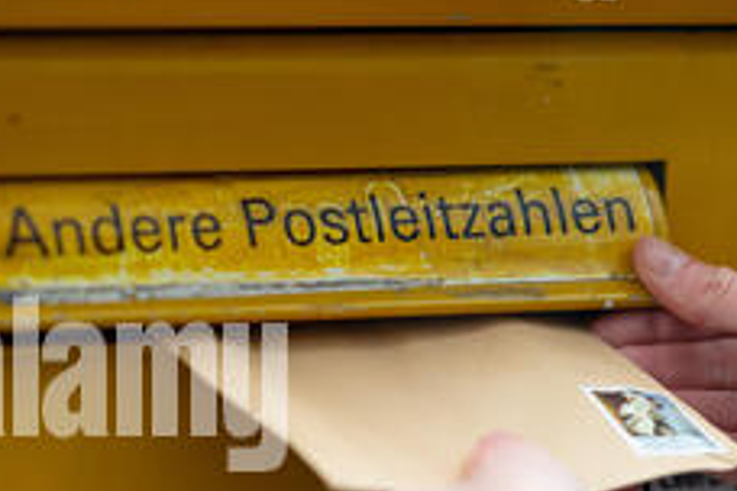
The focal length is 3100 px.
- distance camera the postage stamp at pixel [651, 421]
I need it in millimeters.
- About 1069 millimeters.
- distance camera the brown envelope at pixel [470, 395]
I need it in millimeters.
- About 1066 millimeters.
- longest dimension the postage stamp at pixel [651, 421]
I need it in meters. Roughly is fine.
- About 0.05 meters.
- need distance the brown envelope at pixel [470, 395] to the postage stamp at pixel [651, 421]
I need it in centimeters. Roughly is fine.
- About 6 centimeters.
